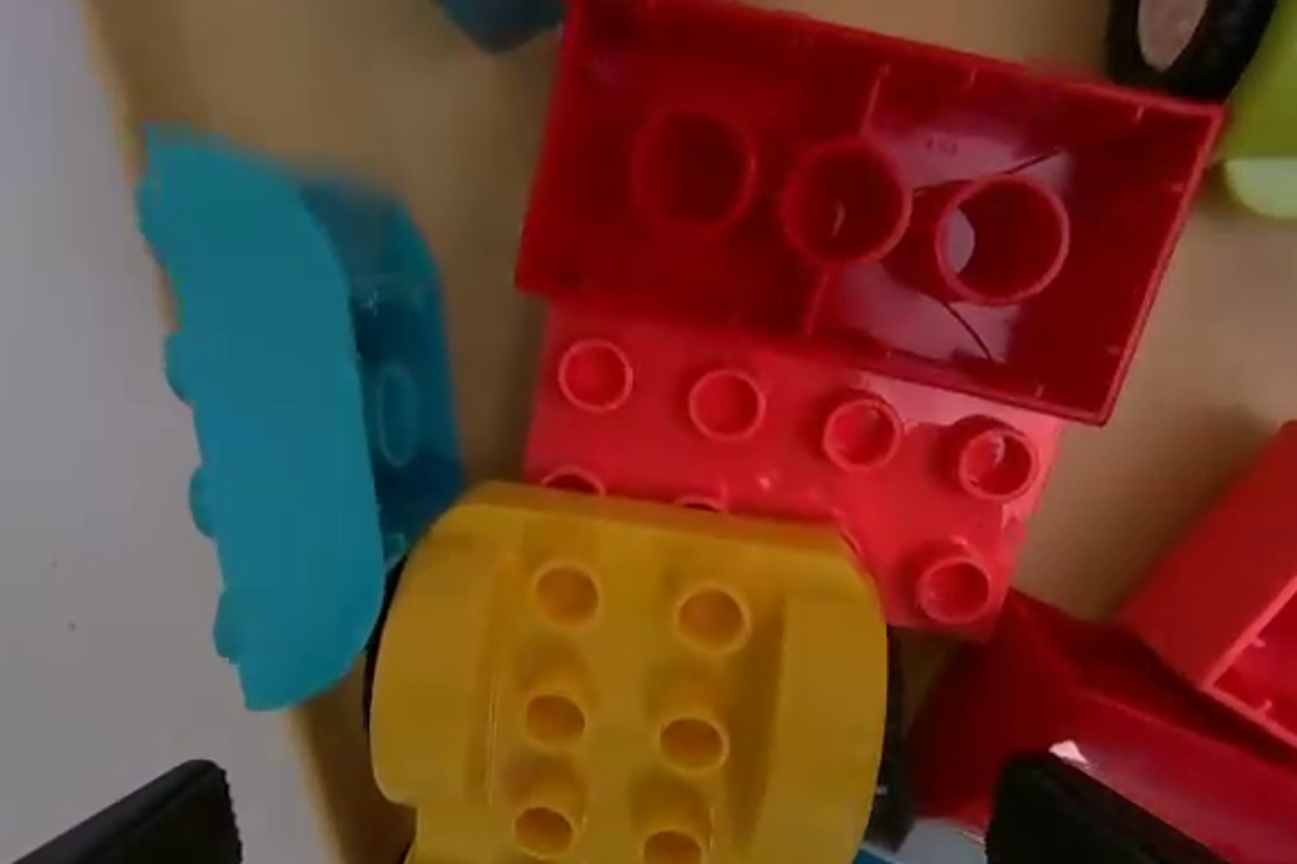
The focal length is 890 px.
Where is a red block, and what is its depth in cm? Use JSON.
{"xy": [683, 461], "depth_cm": 10.6}
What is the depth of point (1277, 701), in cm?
9.9
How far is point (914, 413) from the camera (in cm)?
10.1
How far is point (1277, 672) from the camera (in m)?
0.099
